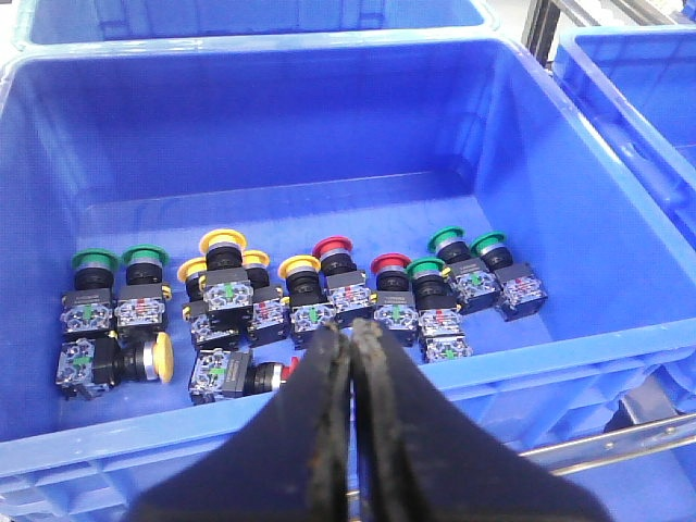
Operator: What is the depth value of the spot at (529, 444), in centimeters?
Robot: Around 38.7 cm.
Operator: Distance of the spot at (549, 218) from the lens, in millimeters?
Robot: Around 447 mm.
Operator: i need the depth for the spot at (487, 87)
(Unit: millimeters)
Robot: Around 513 mm.
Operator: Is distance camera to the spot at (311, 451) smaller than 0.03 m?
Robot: No.
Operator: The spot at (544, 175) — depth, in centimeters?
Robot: Around 44.8 cm.
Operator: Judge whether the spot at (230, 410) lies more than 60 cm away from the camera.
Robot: No.
